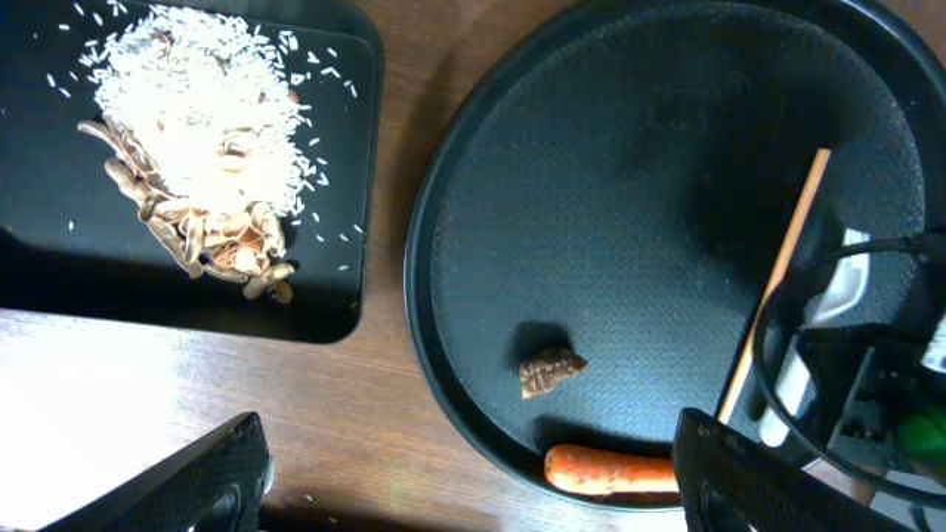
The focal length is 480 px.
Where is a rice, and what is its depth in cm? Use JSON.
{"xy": [192, 90], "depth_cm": 26.8}
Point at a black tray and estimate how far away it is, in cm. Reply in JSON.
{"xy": [636, 135], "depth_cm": 29.5}
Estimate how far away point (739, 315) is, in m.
0.336
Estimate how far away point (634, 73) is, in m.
0.284
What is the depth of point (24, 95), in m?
0.276
